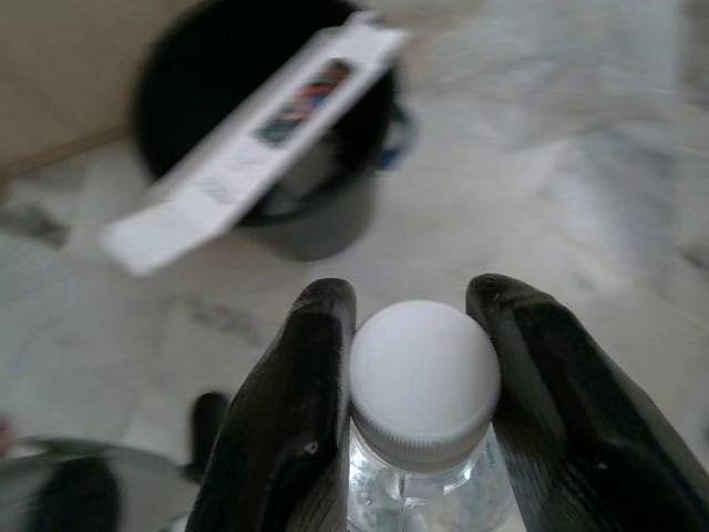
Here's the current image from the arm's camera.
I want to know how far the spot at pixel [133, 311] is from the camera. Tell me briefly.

Relative to the camera, the spot at pixel [133, 311] sits at a depth of 30.2 in.

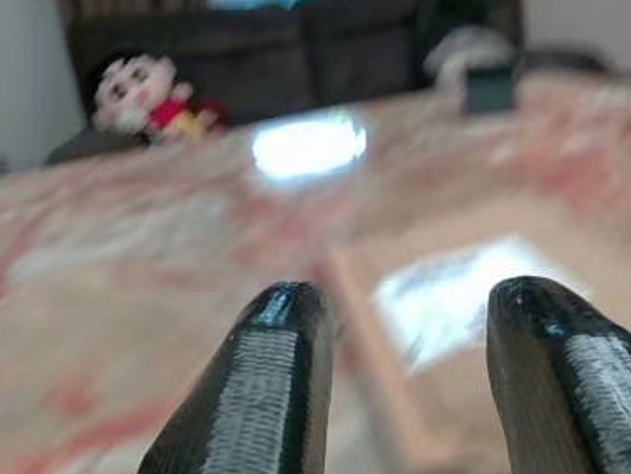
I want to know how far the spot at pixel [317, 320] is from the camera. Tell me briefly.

Relative to the camera, the spot at pixel [317, 320] sits at a depth of 3.2 in.

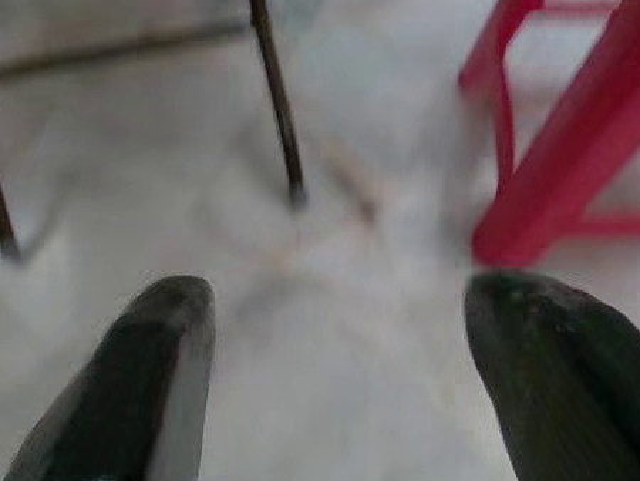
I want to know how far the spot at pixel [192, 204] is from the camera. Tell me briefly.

Relative to the camera, the spot at pixel [192, 204] sits at a depth of 33.3 in.

